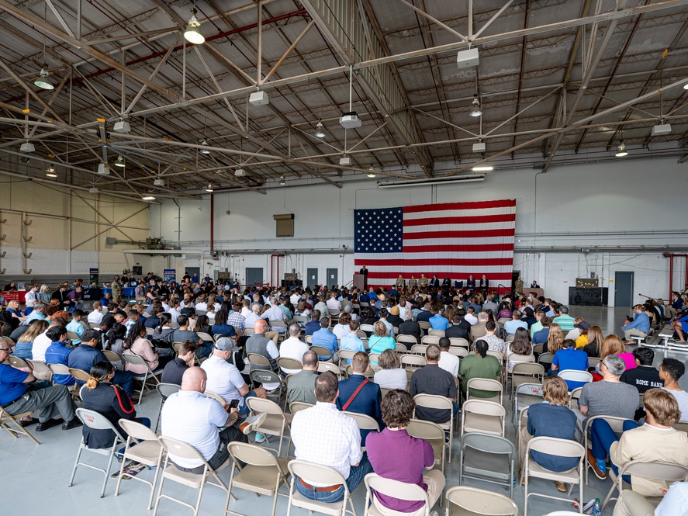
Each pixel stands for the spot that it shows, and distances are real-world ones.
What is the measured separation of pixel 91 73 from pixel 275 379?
12840 mm

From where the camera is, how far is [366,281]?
20869 millimetres

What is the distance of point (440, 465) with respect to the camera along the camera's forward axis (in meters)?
3.47

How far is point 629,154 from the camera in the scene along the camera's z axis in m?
17.1

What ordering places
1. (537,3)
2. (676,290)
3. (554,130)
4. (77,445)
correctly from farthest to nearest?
(676,290)
(554,130)
(537,3)
(77,445)

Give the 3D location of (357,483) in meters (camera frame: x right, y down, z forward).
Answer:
(0.10, 1.72, 2.77)

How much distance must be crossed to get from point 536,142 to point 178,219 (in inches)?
945

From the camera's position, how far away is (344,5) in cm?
759

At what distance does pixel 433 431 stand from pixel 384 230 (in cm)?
1819

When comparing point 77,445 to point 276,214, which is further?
point 276,214

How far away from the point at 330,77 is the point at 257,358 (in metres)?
9.96

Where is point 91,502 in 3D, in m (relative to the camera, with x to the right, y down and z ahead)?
(-2.18, 2.11, 3.07)

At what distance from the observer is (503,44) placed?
399 inches

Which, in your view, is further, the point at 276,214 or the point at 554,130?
the point at 276,214

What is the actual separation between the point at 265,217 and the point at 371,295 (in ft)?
45.0

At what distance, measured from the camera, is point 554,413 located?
3165 mm

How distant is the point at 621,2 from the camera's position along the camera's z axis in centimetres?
560

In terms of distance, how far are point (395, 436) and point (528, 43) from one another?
1136 cm

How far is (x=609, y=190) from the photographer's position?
1761 cm

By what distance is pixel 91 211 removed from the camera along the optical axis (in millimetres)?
24357

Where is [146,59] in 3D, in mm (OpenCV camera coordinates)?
(-5965, -5976, 10774)

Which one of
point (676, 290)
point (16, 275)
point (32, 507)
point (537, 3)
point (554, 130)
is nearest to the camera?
point (32, 507)

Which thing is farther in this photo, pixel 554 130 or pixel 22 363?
pixel 554 130
